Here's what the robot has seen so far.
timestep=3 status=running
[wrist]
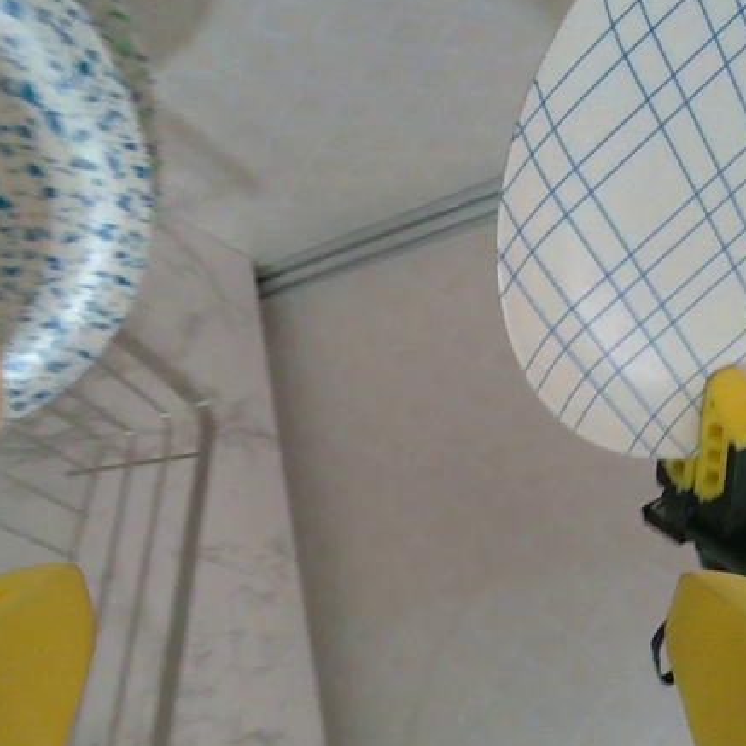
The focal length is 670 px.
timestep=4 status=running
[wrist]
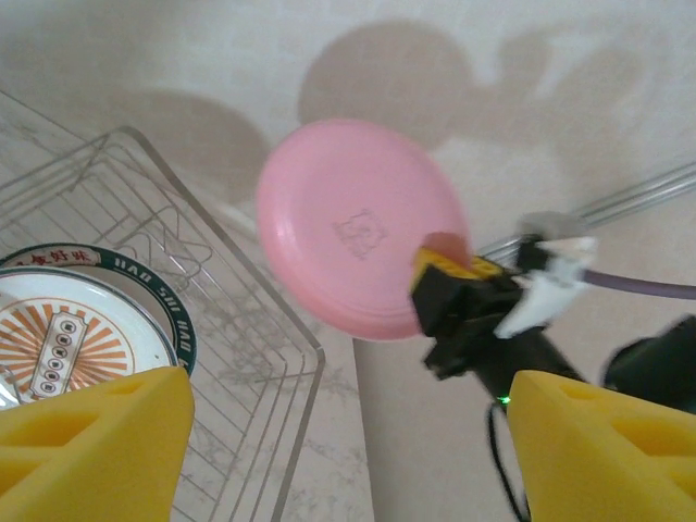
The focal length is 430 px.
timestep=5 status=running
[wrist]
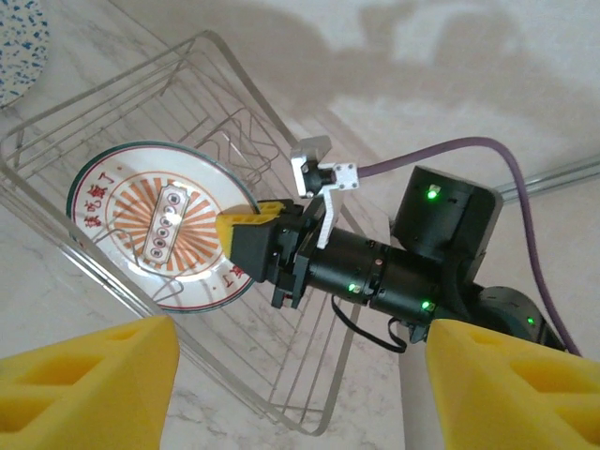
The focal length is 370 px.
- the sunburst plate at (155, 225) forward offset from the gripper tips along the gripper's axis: 22.4cm
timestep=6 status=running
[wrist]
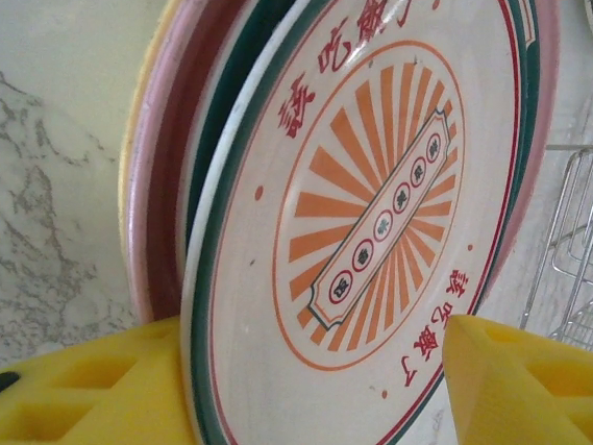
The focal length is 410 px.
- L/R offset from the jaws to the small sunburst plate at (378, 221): Right 1.7cm
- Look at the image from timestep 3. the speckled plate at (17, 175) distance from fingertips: 24.7cm
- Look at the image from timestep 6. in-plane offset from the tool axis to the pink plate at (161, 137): Left 3.2cm and up 4.7cm
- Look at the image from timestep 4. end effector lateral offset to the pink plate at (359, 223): Right 0.5cm
